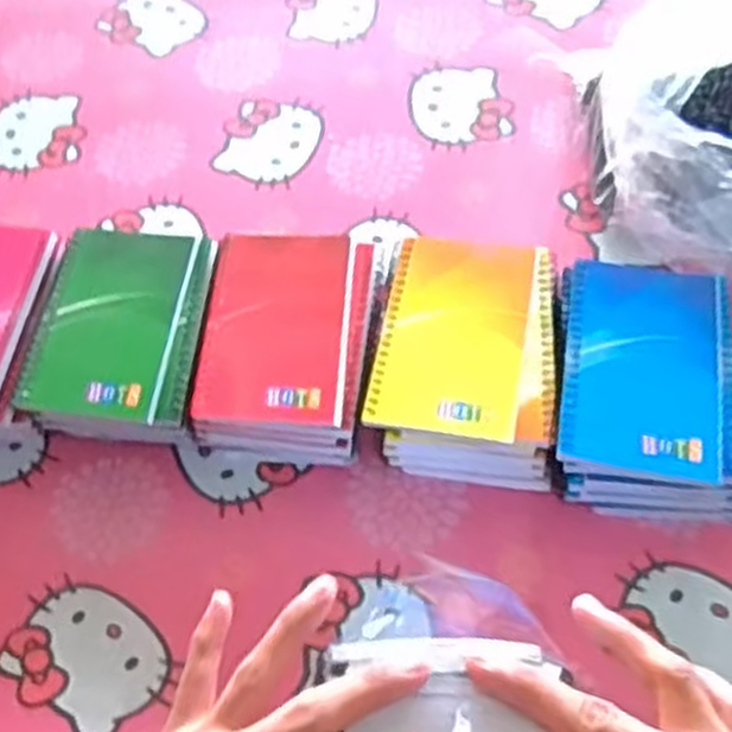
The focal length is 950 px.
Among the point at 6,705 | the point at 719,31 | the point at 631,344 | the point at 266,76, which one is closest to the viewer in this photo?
the point at 6,705

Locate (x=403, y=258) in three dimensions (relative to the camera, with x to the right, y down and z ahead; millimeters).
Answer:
(23, -66, 581)

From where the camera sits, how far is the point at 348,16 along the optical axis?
30.01 inches

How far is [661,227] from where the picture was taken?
0.595 m

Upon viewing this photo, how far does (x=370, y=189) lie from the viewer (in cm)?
66.4

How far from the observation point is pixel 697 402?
0.520m

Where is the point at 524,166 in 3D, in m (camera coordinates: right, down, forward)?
(0.111, -0.140, 0.676)

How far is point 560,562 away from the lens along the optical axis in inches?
20.76

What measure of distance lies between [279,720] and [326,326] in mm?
257

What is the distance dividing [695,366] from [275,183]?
1.010ft

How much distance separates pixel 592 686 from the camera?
48.5cm

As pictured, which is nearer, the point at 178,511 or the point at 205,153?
the point at 178,511

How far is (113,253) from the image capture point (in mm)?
577

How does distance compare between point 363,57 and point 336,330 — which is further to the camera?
point 363,57

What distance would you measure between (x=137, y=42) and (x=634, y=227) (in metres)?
0.418

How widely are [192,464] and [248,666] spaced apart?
20.6 centimetres

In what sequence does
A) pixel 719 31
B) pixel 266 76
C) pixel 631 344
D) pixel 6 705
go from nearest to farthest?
pixel 6 705, pixel 631 344, pixel 719 31, pixel 266 76

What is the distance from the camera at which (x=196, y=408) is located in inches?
20.79

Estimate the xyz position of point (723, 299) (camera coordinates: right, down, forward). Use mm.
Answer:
(204, -38, 562)

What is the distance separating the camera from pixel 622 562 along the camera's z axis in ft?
1.730

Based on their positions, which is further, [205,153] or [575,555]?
[205,153]

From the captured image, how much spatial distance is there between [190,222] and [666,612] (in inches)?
15.29

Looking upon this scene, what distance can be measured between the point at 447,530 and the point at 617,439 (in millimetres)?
105
